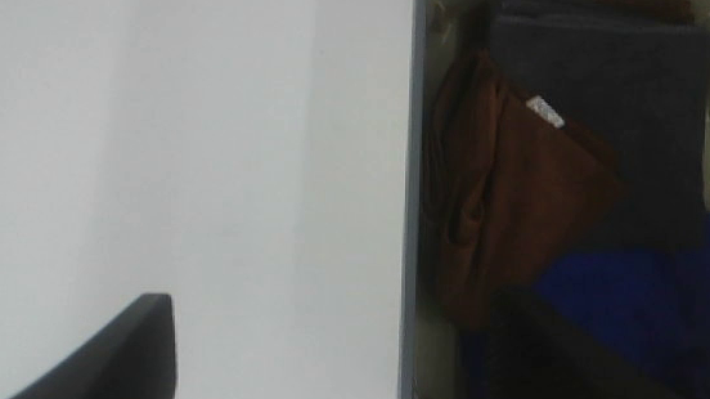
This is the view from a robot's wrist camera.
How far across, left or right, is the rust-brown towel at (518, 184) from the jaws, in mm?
Right 130 millimetres.
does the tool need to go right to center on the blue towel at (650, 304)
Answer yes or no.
Yes.
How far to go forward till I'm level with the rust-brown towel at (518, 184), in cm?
28.0 centimetres.
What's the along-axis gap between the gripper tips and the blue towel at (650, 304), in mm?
266 millimetres.
